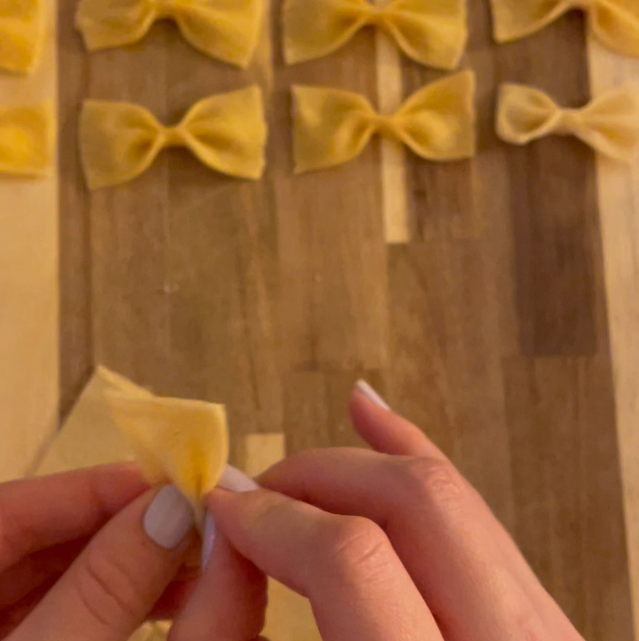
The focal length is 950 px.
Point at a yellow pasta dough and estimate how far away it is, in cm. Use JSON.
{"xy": [197, 131], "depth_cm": 25.1}
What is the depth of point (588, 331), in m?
0.249
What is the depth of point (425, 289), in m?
0.250
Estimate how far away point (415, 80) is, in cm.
25.9
